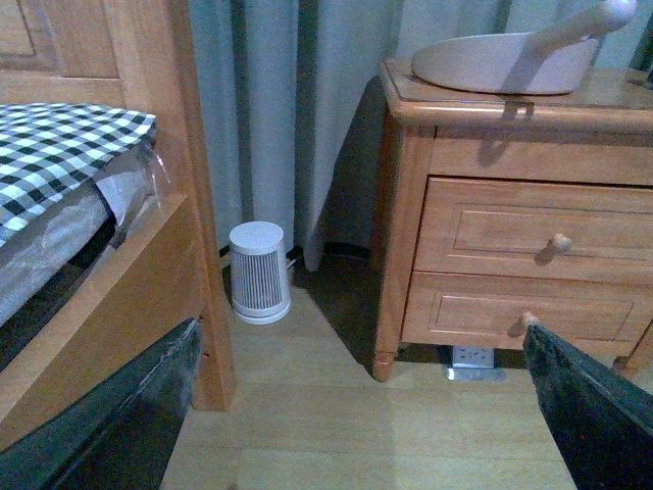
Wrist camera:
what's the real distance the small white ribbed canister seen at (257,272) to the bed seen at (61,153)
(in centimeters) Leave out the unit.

54.6

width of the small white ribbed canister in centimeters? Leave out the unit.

12.0

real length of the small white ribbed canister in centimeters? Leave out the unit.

22.4

